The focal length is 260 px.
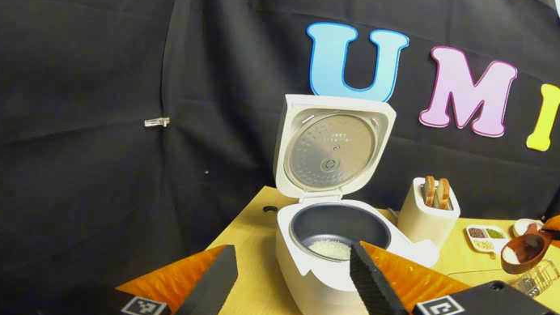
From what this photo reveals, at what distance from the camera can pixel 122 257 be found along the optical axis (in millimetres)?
765

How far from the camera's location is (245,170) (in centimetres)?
95.4

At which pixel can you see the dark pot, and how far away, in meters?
[331, 247], 0.557 meters

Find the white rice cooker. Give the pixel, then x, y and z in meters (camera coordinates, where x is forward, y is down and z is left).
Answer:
[328,287], at (0.307, 0.203, -0.063)

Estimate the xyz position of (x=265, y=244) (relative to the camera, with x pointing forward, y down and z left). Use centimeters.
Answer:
(62.7, 25.1, 3.8)

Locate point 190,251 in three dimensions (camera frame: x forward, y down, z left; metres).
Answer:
(1.099, 0.508, 0.420)

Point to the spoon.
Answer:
(523, 249)

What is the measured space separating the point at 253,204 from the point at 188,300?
29.50 inches

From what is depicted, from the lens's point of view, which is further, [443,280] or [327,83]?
[327,83]

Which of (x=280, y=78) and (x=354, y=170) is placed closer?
(x=354, y=170)

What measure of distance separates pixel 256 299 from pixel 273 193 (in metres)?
0.511

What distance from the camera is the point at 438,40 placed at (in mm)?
641

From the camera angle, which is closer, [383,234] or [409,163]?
[383,234]

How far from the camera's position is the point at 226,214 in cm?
104.3

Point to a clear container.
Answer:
[534,278]

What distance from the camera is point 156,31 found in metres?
0.722

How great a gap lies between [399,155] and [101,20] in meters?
1.038

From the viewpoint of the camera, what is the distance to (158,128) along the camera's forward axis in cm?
88.0

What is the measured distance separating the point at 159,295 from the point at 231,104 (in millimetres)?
834

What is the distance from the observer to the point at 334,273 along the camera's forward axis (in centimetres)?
33.1

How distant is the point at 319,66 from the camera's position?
76.5 cm

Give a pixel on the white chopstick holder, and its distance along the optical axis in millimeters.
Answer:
[427, 213], 539 millimeters
